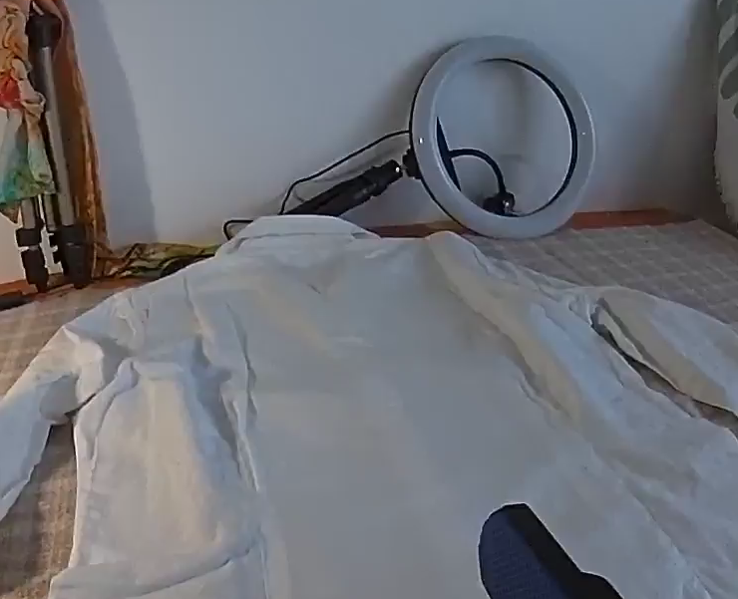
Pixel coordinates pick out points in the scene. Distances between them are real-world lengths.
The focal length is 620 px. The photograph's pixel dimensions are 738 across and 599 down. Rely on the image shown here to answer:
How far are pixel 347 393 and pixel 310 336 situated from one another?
8.1 cm

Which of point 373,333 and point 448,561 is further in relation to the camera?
point 373,333

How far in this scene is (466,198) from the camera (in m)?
0.72

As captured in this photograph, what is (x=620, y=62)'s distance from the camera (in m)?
0.80

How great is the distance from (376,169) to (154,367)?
1.240 ft

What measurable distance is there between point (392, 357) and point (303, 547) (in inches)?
8.24

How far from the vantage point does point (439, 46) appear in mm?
699

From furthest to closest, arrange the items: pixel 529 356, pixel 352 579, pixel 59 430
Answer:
pixel 529 356
pixel 59 430
pixel 352 579

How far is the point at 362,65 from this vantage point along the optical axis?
2.225 ft

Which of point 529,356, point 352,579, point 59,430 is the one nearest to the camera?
point 352,579

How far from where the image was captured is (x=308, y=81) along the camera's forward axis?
665 millimetres

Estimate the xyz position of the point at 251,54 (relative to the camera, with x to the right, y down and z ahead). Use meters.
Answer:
(-0.117, -0.271, 0.630)

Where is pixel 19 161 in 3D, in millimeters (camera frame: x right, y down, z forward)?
(-333, -142, 519)

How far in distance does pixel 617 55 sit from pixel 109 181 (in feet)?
2.32

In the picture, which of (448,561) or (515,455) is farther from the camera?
(515,455)

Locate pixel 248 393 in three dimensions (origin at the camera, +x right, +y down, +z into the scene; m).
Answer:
(-0.087, 0.068, 0.437)

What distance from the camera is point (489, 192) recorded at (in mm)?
789

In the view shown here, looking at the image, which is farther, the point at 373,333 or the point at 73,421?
the point at 373,333

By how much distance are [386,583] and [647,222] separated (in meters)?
0.74

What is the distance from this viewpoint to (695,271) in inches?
27.94

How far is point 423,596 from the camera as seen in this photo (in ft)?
0.97

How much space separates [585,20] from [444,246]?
1.339ft

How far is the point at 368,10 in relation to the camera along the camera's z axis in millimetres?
651
